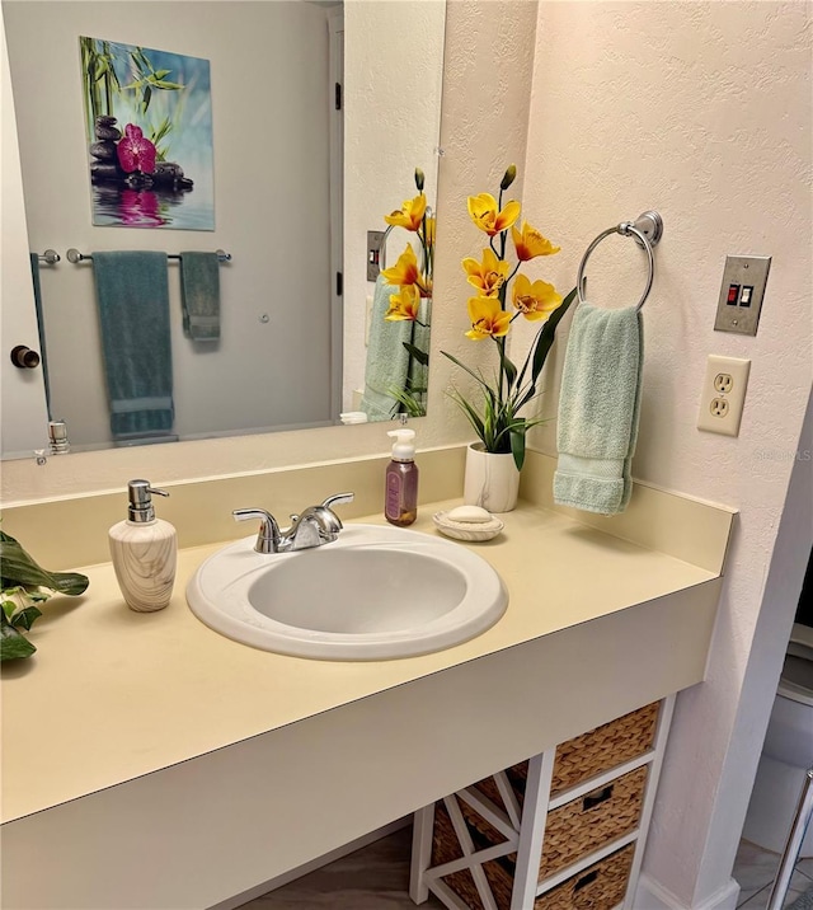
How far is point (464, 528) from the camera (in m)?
1.29
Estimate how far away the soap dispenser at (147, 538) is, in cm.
96.4
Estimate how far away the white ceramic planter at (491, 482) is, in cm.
141.7
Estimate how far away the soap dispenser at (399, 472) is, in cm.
130.9
